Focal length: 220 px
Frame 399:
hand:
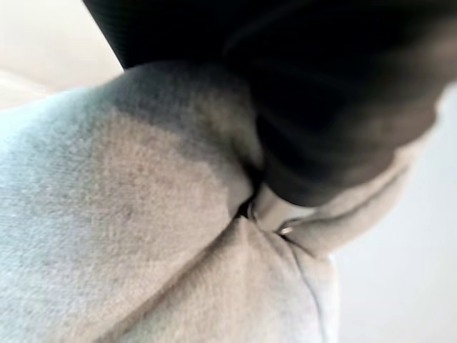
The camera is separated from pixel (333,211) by 8.4 centimeters.
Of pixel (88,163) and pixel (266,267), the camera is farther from pixel (266,267).
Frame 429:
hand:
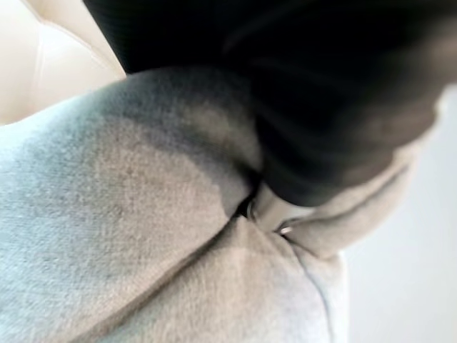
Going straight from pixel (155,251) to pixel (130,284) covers 1.1 centimeters.
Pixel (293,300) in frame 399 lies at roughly 9.2 centimeters from the camera.
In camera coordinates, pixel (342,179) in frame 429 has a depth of 6.8 centimeters.
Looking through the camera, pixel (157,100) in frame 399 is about 7.2 centimeters away.
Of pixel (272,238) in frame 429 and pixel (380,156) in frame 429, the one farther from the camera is pixel (272,238) in frame 429.
